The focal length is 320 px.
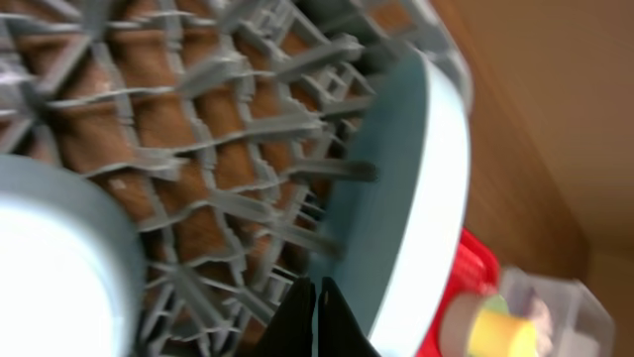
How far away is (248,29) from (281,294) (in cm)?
20.0

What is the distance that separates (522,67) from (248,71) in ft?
1.353

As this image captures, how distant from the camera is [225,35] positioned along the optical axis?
0.718 ft

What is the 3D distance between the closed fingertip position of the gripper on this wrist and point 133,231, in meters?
0.141

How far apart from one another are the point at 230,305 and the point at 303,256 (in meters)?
0.070

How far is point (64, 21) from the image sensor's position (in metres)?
0.165

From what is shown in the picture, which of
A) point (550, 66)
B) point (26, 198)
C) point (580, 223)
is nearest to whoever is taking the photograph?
point (26, 198)

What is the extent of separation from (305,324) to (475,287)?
49.6 cm

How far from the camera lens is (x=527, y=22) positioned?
0.384m

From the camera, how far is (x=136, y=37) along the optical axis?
188 millimetres

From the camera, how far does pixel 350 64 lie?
0.278 metres

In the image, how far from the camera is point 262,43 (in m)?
0.231

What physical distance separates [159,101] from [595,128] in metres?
0.603

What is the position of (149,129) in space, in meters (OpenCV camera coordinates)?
(-0.103, -0.031, 0.196)

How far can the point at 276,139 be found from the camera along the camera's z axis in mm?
231

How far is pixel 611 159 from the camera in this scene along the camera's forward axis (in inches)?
21.13

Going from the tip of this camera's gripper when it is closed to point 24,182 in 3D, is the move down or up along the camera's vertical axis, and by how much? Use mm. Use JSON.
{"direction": "up", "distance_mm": 32}

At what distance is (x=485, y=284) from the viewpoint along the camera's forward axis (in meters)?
0.498

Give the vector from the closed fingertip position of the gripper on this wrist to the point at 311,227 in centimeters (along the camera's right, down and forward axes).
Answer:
(-0.4, 0.7, 17.8)

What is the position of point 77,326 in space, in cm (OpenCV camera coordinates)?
(-8.4, 5.2, 11.2)

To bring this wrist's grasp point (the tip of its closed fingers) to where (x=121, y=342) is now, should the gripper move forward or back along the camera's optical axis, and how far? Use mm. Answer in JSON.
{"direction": "forward", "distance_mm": 26}

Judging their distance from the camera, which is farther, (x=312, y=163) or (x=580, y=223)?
(x=580, y=223)

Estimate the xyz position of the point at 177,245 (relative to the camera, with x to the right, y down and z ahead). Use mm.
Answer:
(-92, 44, 211)

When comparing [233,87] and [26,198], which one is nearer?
[26,198]

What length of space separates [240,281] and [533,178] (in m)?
0.587

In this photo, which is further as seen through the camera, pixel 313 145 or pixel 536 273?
pixel 536 273

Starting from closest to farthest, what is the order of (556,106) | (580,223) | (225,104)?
(225,104) → (556,106) → (580,223)
